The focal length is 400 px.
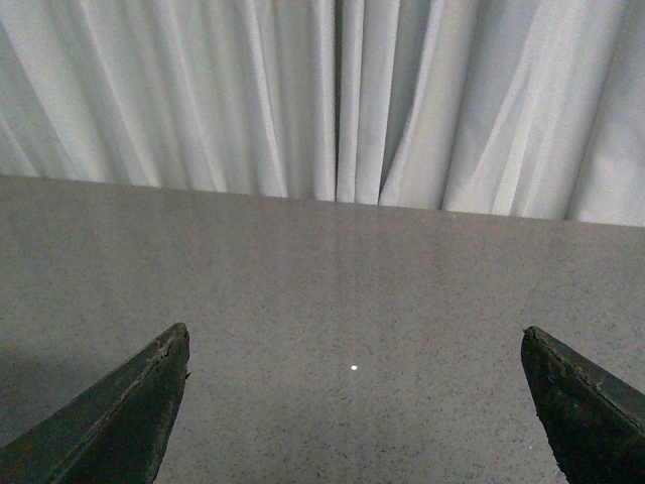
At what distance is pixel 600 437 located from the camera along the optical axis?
7.4cm

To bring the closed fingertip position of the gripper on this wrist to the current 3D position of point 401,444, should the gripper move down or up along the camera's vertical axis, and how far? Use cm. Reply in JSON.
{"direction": "down", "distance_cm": 13.4}

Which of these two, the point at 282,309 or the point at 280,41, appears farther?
the point at 280,41

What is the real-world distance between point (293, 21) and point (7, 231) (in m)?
0.548

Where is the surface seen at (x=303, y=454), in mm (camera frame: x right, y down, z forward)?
(-15, 162, 311)

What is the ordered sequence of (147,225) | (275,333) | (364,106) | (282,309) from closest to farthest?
(275,333), (282,309), (364,106), (147,225)

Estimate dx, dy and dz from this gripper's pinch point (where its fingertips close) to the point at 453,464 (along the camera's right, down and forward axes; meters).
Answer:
(0.091, 0.143, 0.201)

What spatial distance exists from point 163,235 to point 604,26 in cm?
64.2

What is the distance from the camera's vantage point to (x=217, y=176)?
737mm

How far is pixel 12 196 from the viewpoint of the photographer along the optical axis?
74.8 cm

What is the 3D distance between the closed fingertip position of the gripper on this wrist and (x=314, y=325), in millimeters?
340

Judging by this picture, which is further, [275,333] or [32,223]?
[32,223]

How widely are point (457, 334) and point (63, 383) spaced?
1.278 feet

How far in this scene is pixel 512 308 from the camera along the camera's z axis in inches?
17.74

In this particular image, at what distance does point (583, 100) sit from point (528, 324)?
0.318 meters

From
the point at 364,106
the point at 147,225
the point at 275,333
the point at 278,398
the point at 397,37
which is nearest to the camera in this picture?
the point at 278,398

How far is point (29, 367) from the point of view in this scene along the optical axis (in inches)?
15.54

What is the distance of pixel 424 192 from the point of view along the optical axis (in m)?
0.652

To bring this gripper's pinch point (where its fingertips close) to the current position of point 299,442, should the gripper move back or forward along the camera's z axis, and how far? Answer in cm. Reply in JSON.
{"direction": "forward", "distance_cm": 22.0}

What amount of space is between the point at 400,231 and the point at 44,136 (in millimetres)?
704

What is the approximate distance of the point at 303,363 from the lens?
38.9cm

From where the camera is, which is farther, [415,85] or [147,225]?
[147,225]

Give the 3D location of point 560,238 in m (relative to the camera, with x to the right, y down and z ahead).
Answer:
(0.343, -0.012, 0.574)

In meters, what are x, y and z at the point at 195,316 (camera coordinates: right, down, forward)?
(-0.144, 0.078, 0.453)

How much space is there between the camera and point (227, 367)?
1.269ft

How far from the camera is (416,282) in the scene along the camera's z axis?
19.50 inches

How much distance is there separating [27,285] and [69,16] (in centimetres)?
44.4
